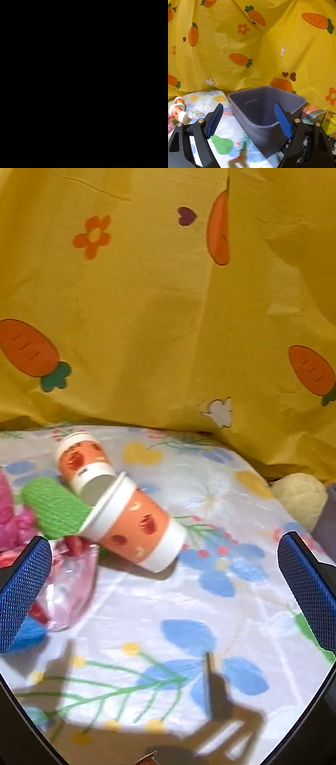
Point x=248, y=37 has a depth from the camera of 0.486 m.
Relative to the camera, point x=214, y=149 sits at a depth of 0.146 m.
The depth at point x=262, y=50 is 0.535 m.
The camera is separated from point x=295, y=142 by 0.045 m.
Depth-wise, of point x=215, y=117 and point x=200, y=44, the nearer is point x=215, y=117.
The estimated distance from point x=295, y=142 to point x=215, y=117 is 0.086 m.
Measured from the camera, point x=181, y=103 is 0.286 m away.
From point x=181, y=103 to point x=248, y=37 it is 0.575 m.
